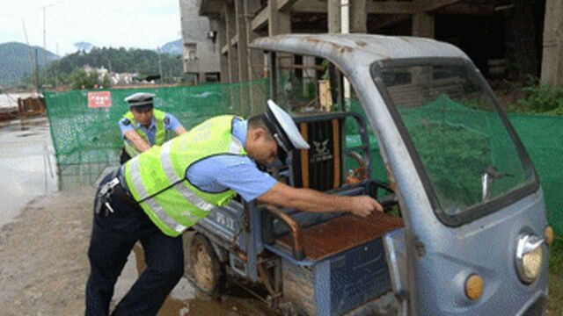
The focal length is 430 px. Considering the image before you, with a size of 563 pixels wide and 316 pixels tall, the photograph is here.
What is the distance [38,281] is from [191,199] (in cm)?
273

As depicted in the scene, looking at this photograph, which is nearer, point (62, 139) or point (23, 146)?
point (62, 139)

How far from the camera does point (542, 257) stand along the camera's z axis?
2.12 meters

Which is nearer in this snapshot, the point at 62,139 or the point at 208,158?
the point at 208,158

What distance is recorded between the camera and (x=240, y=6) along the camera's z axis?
2045cm

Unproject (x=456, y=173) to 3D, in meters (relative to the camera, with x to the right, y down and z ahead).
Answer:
(0.91, 0.08, 2.22)

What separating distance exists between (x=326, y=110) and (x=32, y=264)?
138 inches

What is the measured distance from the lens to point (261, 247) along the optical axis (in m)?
2.78

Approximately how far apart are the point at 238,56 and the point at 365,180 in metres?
18.4

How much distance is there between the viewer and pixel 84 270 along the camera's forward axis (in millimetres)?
4359

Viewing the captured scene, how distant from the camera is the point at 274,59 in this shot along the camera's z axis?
10.5ft

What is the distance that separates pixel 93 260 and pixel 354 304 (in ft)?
5.48

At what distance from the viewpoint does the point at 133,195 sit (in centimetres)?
252

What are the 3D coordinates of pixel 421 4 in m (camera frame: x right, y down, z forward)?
(4.29, -4.70, 13.03)

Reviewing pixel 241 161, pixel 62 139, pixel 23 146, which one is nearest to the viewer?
pixel 241 161

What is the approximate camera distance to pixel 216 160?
2.20 m

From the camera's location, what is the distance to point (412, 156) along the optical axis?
1879 mm

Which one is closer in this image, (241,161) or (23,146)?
(241,161)

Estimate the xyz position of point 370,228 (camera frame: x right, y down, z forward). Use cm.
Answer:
(63, 50, 298)

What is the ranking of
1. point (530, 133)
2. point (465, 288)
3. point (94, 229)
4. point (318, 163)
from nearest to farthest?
1. point (465, 288)
2. point (94, 229)
3. point (318, 163)
4. point (530, 133)

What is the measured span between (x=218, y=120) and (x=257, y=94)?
1028 centimetres

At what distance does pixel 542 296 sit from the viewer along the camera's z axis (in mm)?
2176

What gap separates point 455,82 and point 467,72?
12cm
